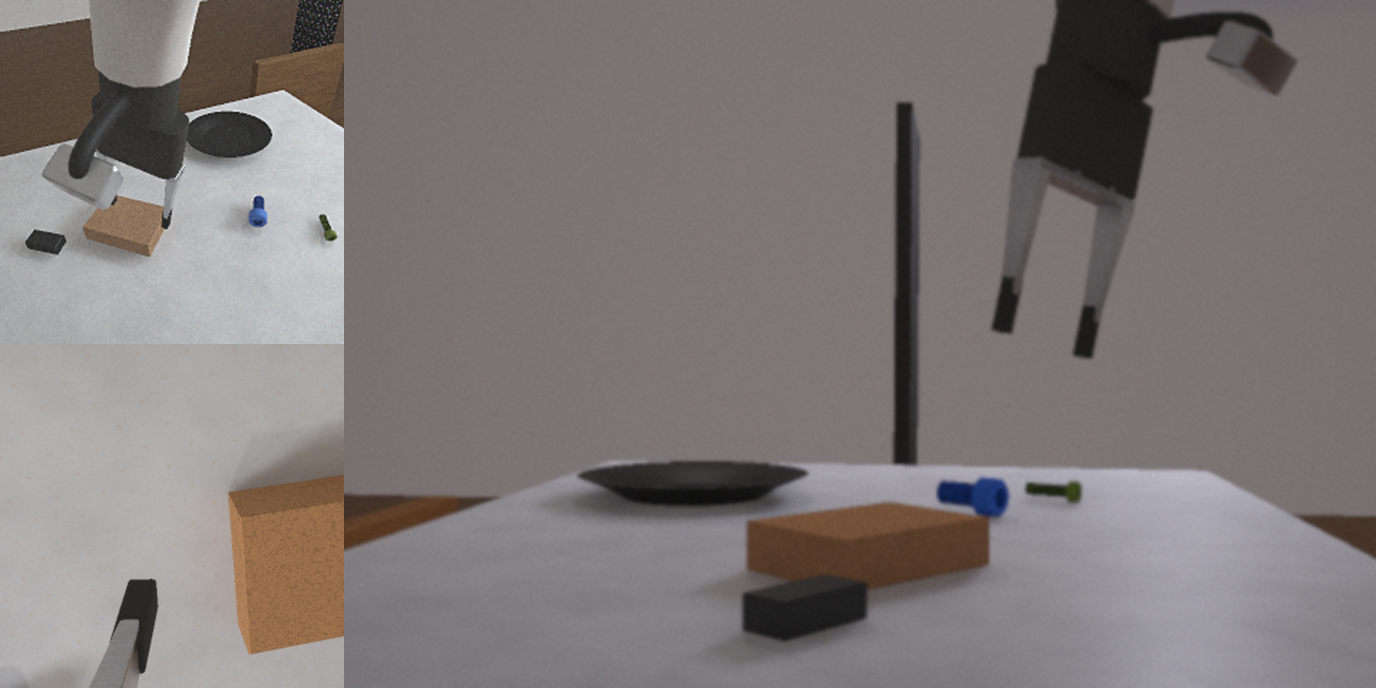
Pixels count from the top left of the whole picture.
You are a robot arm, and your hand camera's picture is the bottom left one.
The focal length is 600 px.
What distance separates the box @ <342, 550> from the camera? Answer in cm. 31.1 cm, roughly.
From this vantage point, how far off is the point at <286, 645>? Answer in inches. The depth is 13.2 in.
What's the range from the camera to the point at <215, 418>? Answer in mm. Roughly 302 mm from the viewpoint.
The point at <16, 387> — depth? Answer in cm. 28.5 cm from the camera.
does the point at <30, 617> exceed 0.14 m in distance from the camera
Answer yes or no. Yes
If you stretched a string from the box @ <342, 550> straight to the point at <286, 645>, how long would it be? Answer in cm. Somewhere around 6.5 cm.
